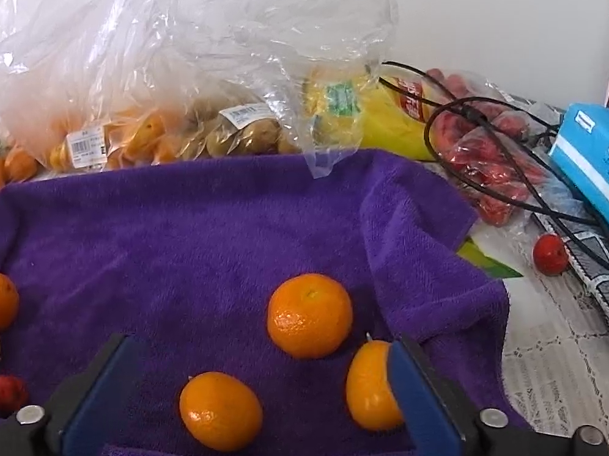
Measured across, the orange fruit at (310,310) comes to 39 millimeters.
In this image, the depth of the purple towel at (175,255) is roughly 243 millimeters.
The 3D distance between the purple towel at (175,255) and the orange fruit at (310,310) comes to 112 millimeters.
